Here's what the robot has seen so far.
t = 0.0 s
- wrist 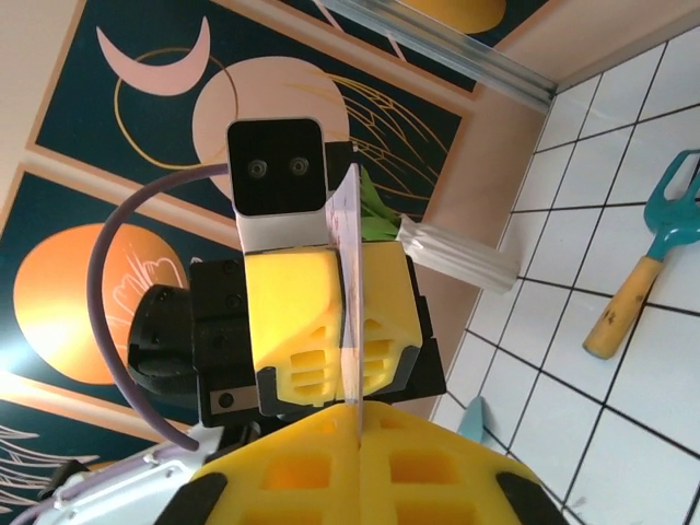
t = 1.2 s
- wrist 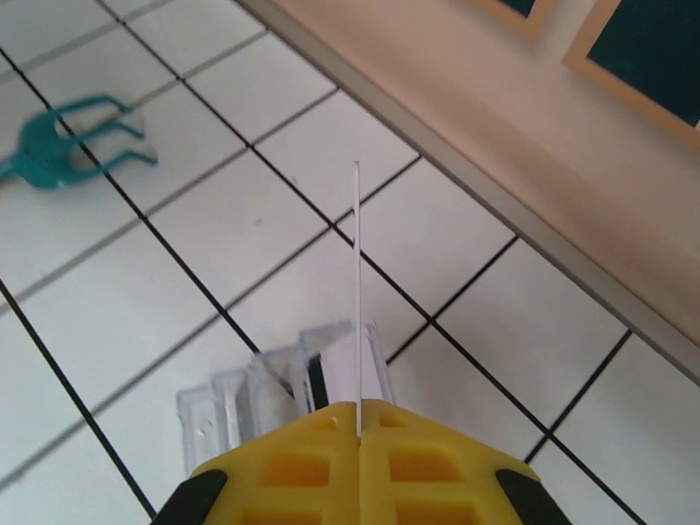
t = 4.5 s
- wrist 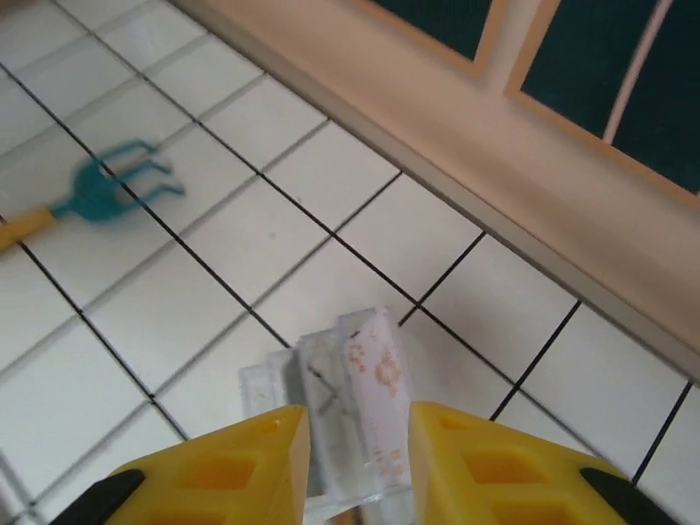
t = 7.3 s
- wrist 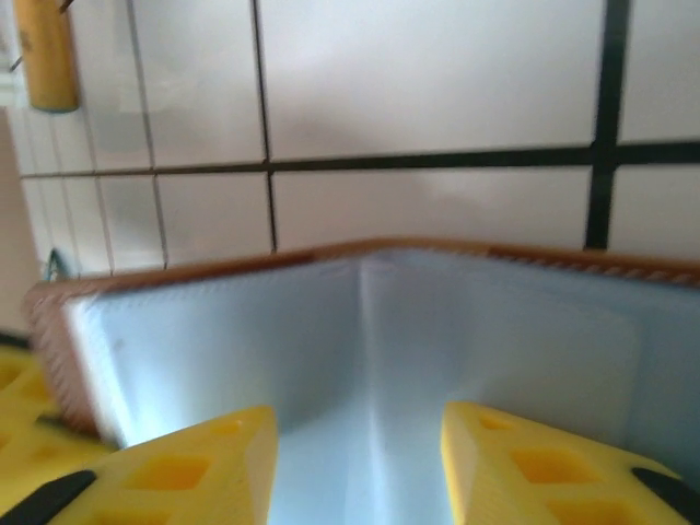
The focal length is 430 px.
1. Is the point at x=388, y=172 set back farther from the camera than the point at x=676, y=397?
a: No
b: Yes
b: Yes
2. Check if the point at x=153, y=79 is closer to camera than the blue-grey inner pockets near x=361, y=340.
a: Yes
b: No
b: No
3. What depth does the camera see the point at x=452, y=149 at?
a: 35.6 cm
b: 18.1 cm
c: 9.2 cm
c: 9.2 cm
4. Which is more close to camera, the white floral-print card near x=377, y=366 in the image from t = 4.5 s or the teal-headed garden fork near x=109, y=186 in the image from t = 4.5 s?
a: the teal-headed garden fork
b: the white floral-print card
b: the white floral-print card
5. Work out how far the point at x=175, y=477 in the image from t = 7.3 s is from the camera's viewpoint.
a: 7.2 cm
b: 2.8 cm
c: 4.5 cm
a: 7.2 cm
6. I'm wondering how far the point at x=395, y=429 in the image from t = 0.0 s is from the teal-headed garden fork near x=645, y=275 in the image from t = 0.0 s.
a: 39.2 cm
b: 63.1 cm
a: 39.2 cm
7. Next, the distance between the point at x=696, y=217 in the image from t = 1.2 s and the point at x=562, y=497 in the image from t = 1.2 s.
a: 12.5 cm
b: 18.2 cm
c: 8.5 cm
b: 18.2 cm
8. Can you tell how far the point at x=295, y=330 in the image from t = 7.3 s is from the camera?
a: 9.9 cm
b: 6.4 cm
a: 9.9 cm
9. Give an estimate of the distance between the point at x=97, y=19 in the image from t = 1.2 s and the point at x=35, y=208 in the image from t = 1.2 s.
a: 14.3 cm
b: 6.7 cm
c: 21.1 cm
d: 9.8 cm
c: 21.1 cm
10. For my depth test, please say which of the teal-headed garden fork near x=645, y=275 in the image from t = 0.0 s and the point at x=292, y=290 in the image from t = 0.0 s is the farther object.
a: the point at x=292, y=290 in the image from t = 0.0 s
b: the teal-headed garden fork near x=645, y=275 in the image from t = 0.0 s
b: the teal-headed garden fork near x=645, y=275 in the image from t = 0.0 s
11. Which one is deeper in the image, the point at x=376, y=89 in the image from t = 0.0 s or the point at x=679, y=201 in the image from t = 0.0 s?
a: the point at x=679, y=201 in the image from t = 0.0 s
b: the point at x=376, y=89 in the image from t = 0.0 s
b: the point at x=376, y=89 in the image from t = 0.0 s
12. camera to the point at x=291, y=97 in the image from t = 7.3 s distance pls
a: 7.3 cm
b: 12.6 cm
b: 12.6 cm
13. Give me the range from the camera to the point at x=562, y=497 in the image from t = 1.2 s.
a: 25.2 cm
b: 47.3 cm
a: 25.2 cm
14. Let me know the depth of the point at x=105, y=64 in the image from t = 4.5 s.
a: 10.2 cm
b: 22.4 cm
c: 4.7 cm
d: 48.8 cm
d: 48.8 cm
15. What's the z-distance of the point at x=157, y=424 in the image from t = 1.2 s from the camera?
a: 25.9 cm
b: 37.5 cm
a: 25.9 cm
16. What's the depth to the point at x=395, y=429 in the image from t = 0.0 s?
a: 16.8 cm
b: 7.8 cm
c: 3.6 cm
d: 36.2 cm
b: 7.8 cm
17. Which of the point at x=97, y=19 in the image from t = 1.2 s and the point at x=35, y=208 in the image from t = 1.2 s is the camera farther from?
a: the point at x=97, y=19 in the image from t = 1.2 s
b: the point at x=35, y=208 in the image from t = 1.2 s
a: the point at x=97, y=19 in the image from t = 1.2 s
